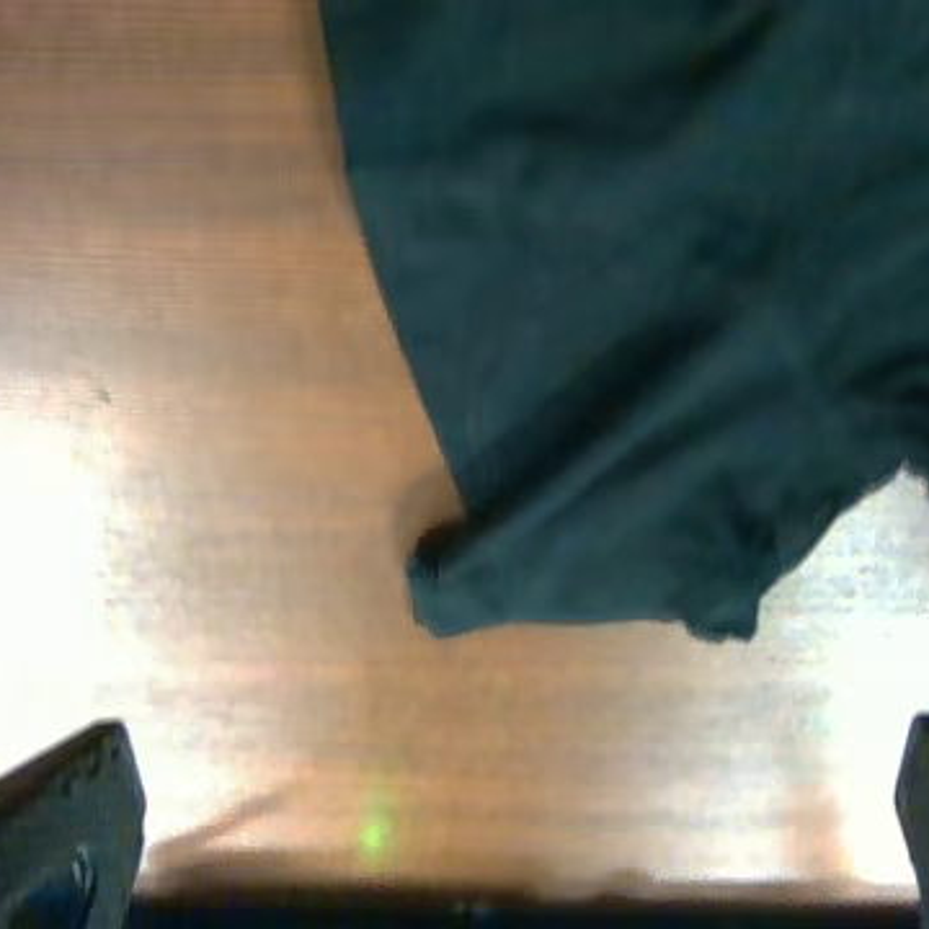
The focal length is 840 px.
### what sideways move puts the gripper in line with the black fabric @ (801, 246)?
2.9 inches to the right

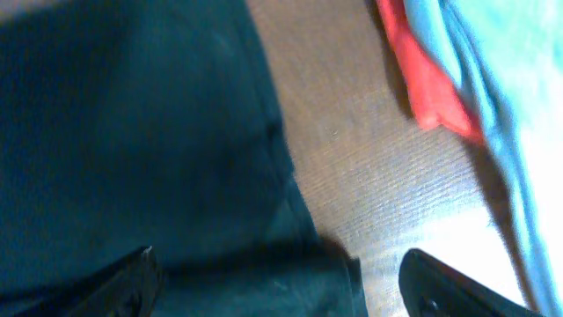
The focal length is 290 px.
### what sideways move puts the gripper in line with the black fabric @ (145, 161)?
3.1 inches to the left

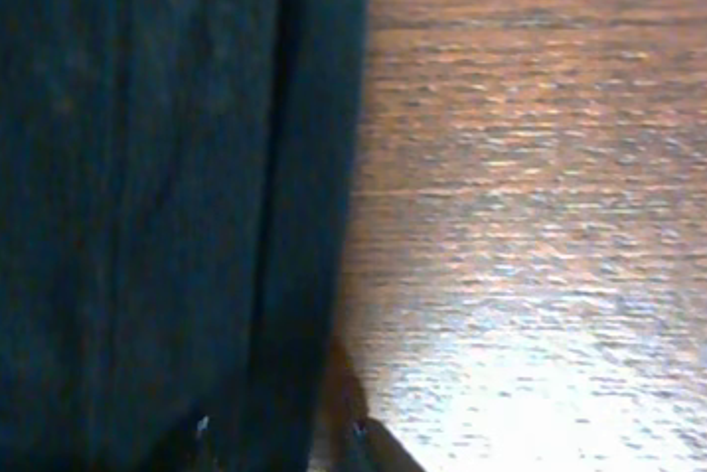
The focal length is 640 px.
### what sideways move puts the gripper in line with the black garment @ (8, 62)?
1.5 inches to the left

